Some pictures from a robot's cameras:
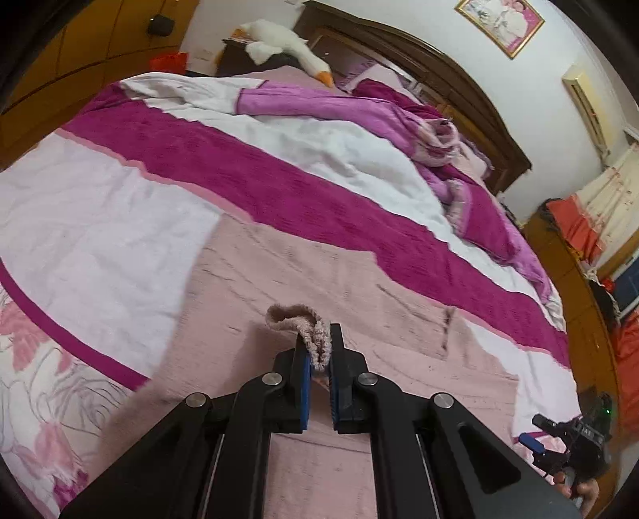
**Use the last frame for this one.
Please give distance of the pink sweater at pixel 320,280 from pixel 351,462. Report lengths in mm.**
approx. 180 millimeters

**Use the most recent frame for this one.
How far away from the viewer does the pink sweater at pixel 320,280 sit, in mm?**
approx. 252 millimeters

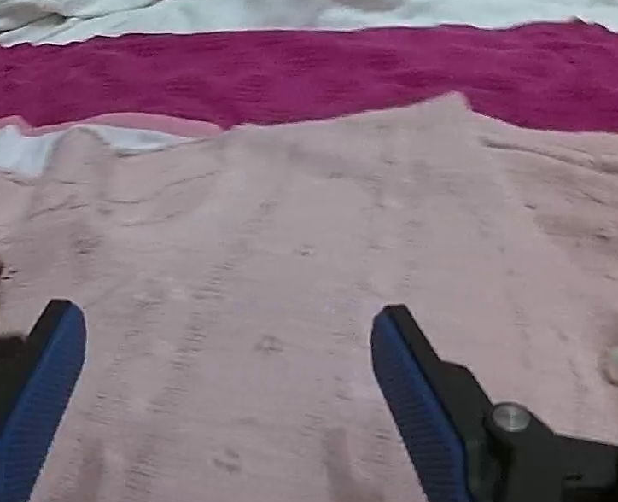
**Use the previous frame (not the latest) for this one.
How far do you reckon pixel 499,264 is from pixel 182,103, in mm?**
approx. 890 millimeters

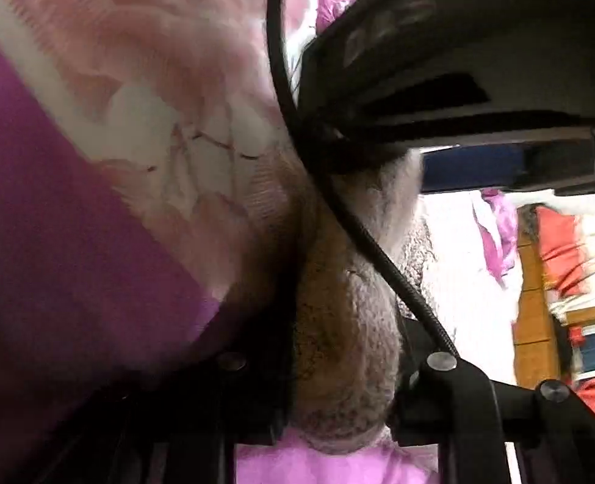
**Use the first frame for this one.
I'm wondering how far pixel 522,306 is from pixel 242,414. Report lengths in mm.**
approx. 710 millimeters

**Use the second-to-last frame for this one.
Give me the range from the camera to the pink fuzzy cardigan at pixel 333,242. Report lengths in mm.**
approx. 244 millimeters

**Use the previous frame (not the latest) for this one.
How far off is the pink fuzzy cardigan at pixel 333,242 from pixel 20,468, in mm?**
approx. 186 millimeters

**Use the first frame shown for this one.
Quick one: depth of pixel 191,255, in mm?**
approx. 201 millimeters

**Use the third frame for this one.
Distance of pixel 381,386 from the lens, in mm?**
approx. 82 millimeters

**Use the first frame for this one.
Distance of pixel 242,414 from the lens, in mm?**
approx. 60 millimeters

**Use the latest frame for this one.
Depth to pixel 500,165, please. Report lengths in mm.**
approx. 122 millimeters

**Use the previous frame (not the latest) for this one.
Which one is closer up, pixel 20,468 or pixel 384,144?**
pixel 20,468

